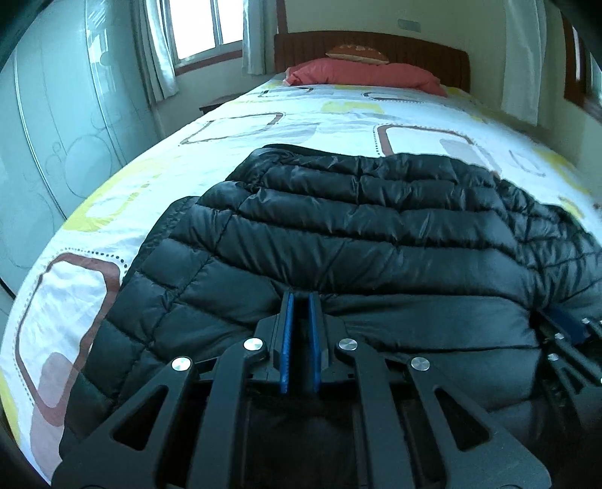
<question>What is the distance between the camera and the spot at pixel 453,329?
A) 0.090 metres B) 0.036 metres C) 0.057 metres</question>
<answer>A</answer>
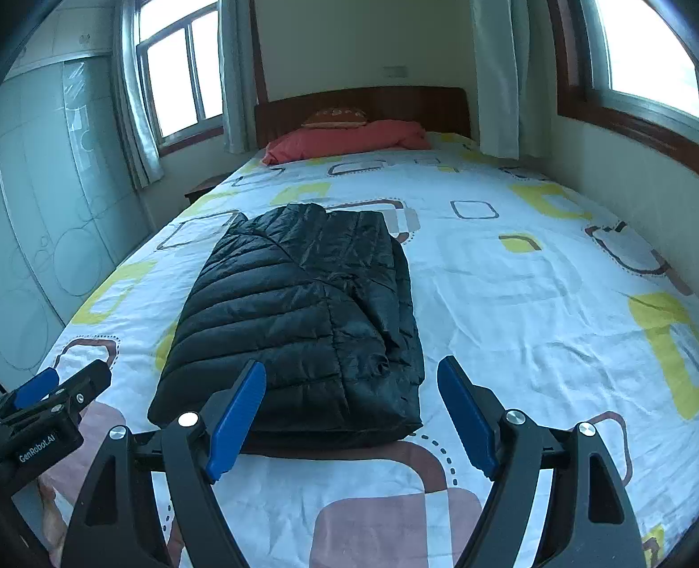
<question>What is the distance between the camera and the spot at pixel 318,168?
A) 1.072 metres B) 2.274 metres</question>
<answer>A</answer>
